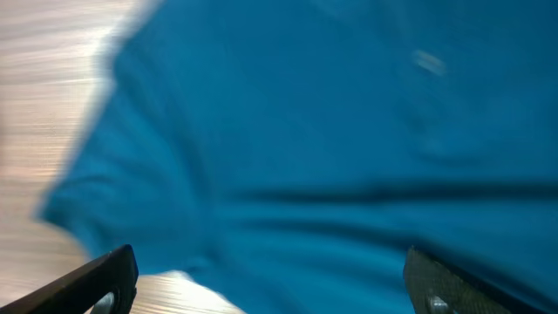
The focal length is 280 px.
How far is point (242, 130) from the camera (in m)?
0.248
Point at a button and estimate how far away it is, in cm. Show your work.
Location: (425, 60)
Opposite edges: (412, 54), (444, 70)
Span in pixels = √((444 - 412)² + (70 - 54)²) = 36 px
Actual span ≈ 2.6 cm
Distance from the camera = focal length × actual span / span in pixels = 280 × 2.6 / 36 = 20.2 cm
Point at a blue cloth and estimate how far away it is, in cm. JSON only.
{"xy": [324, 133], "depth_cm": 23.5}
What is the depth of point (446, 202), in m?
0.222
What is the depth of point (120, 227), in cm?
28.8
